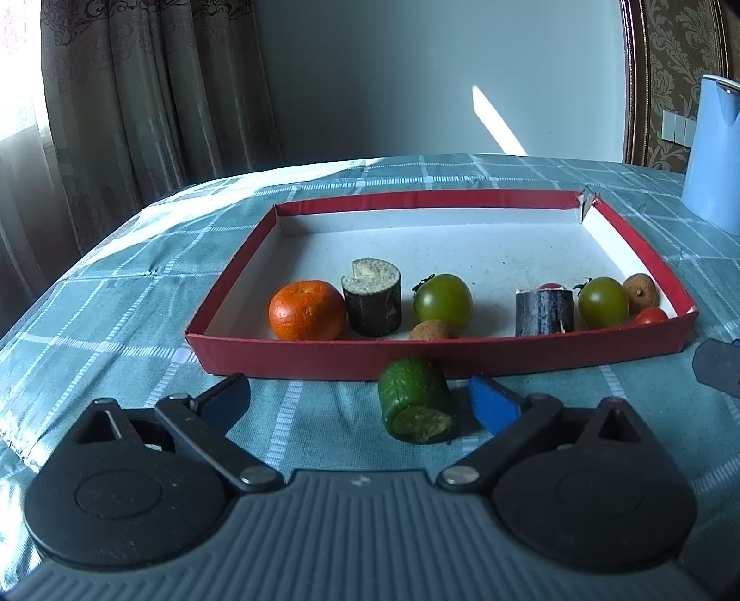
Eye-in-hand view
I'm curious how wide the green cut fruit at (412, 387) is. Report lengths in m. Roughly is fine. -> It's about 0.03m across.
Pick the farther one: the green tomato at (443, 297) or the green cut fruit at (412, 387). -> I think the green tomato.
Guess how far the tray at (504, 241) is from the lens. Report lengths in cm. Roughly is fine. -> 28cm, roughly.
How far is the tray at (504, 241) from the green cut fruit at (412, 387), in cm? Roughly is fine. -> approx 19cm
